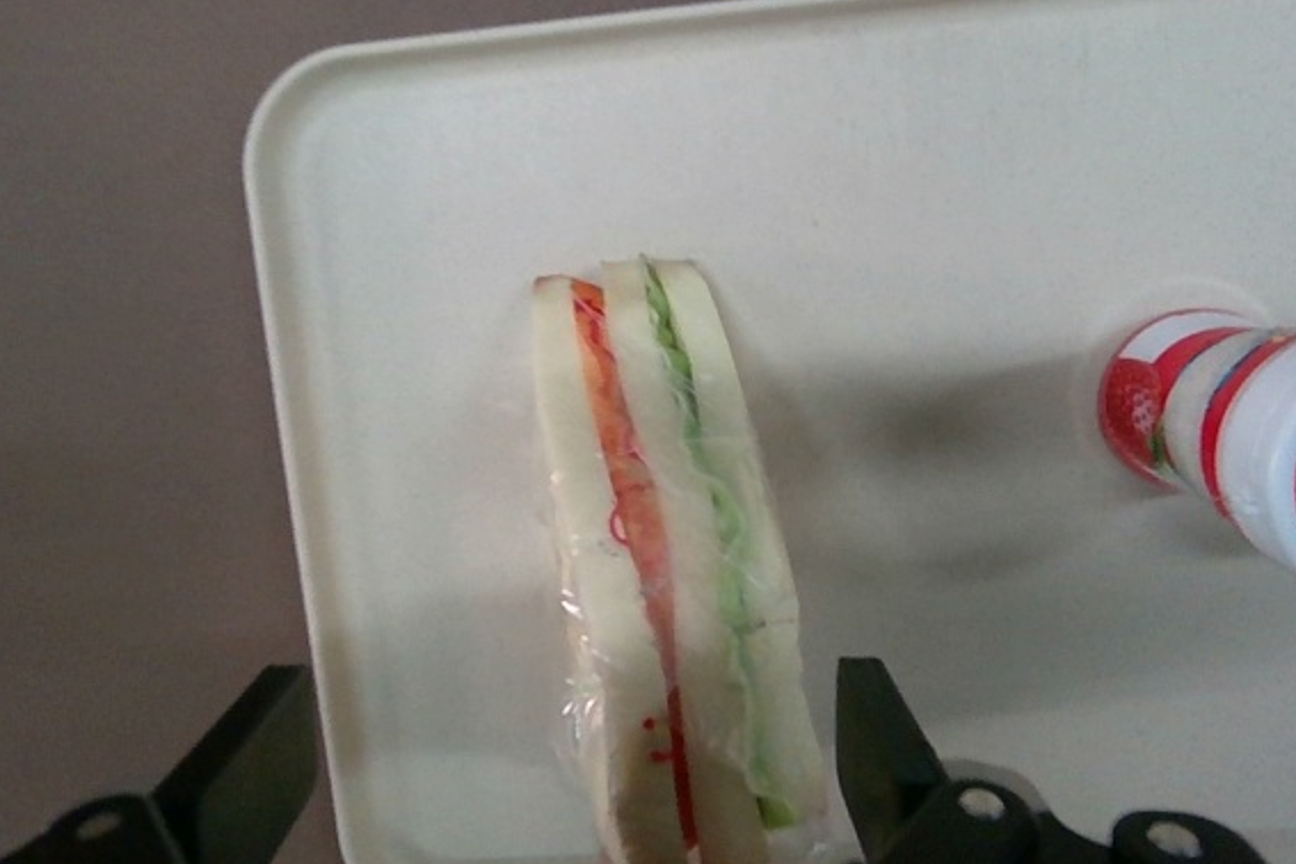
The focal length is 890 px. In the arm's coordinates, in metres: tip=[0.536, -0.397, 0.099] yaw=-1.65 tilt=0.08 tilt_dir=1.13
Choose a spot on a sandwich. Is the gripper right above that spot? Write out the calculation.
Sandwich: at (661, 568)
Spot straight below the gripper: (581, 596)
Error right in the picture ≈ 0.017 m
Error up in the picture ≈ 0.003 m
Picture right, in the arm's axes = (cos(yaw), sin(yaw)) = (cos(-1.65), sin(-1.65)) = (-0.079, -0.997)
Picture up, in the arm's axes = (-sin(yaw), cos(yaw)) = (0.997, -0.079)
Move = error right * picture right + error up * picture up = 0.017 * (-0.079, -0.997) + 0.003 * (0.997, -0.079) = (0.002, -0.017) m
Goal = tip + move = (0.536, -0.397) + (0.002, -0.017) = (0.538, -0.414) m
Length of the move = sqrt(0.002^2 + (-0.017)^2) = 0.017 m
Lined up (within 0.02 m)? 0.017 < 0.02, so yes
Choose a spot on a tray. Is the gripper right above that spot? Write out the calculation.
Tray: at (929, 200)
Spot straight below the gripper: (581, 596)
Error right in the picture ≈ 0.087 m
Error up in the picture ≈ 0.080 m
Picture right, in the arm's axes = (cos(yaw), sin(yaw)) = (cos(-1.65), sin(-1.65)) = (-0.079, -0.997)
Picture up, in the arm's axes = (-sin(yaw), cos(yaw)) = (0.997, -0.079)
Move = error right * picture right + error up * picture up = 0.087 * (-0.079, -0.997) + 0.080 * (0.997, -0.079) = (0.073, -0.093) m
Goal = tip + move = (0.536, -0.397) + (0.073, -0.093) = (0.609, -0.490) m
Length of the move = sqrt(0.073^2 + (-0.093)^2) = 0.118 m
Lined up (within 0.02 m)? 0.118 >= 0.02, so no
